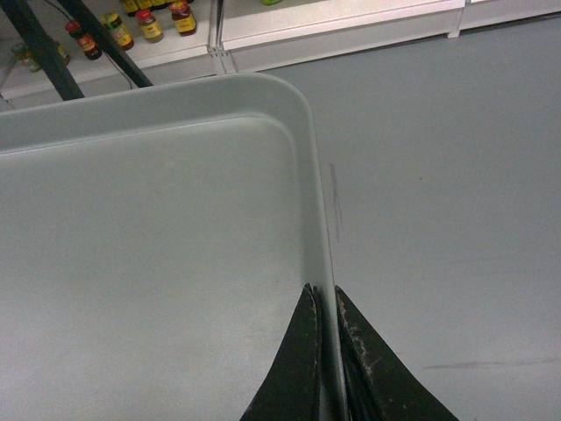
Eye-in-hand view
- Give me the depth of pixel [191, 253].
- 12.1 cm.
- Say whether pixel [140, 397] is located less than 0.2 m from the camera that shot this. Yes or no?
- Yes.
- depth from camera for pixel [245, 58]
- 138.6 cm.
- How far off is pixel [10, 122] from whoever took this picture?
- 14.8 cm.
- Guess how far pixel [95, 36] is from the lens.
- 99.9 cm.
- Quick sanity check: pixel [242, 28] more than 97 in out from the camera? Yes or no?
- No.
